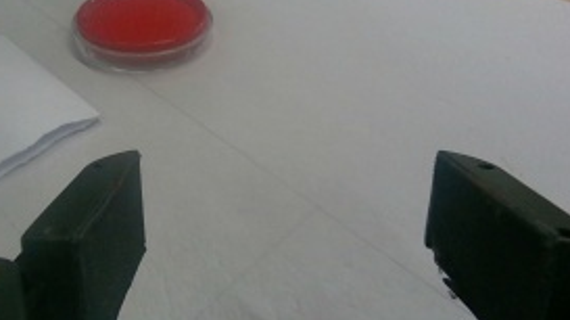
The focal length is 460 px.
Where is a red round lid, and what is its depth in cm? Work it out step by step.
Location: (140, 17)
Opposite edges: (76, 18), (209, 18)
Span in the image = 209 - 76 = 133 px
Physical span ≈ 7.5 cm
Depth = focal length * physical span / span in the image = 460 * 7.5 / 133 = 25.9 cm
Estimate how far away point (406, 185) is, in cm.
19.7
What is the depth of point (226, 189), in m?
0.190
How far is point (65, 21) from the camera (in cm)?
28.0
